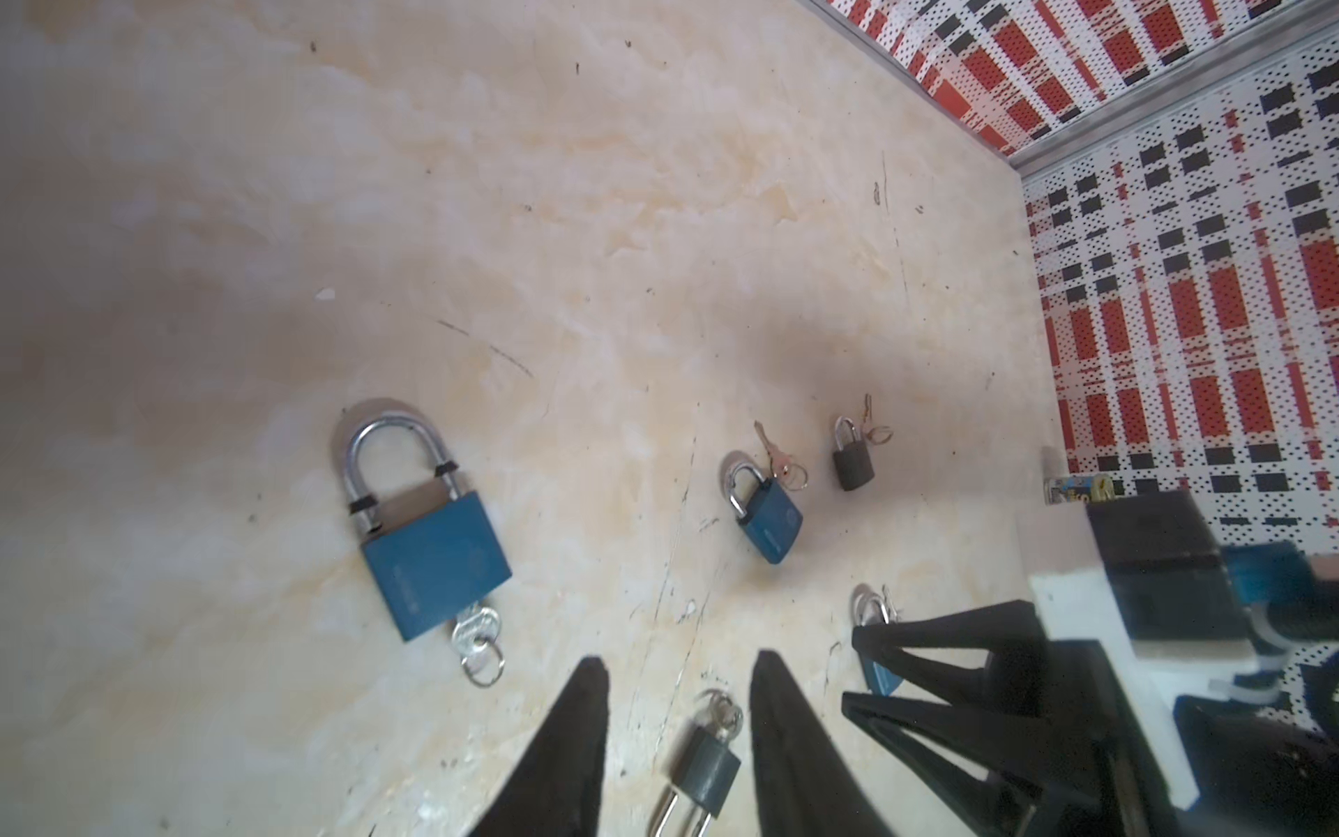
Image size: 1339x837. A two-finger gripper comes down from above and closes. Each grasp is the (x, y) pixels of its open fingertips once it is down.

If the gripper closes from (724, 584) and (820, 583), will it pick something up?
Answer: No

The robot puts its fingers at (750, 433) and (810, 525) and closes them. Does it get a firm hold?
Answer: No

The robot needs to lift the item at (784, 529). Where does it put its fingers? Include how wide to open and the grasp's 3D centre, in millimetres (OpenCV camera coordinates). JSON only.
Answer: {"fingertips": [[727, 573], [789, 461]], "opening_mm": 86, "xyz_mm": [52, 59, 300]}

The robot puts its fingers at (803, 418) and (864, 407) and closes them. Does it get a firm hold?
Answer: No

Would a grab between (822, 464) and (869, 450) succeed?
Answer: Yes

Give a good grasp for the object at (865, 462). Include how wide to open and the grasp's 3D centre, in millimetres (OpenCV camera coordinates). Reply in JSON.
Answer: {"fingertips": [[820, 482], [874, 446]], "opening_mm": 73, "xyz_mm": [129, 35, 358]}

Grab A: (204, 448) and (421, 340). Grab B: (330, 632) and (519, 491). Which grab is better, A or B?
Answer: B

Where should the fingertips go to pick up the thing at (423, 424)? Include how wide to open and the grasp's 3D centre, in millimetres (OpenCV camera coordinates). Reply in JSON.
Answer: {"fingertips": [[324, 561], [494, 476]], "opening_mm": 66, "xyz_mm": [-108, 39, 194]}

